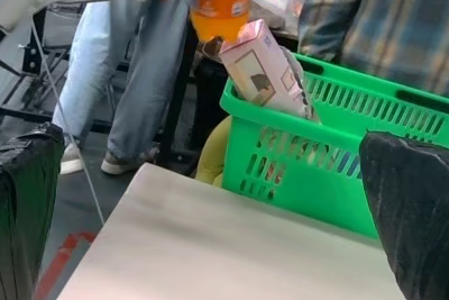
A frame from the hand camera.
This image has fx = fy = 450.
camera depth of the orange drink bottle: 452 mm.
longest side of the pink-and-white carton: 123 mm.
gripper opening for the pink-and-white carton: 76 mm.
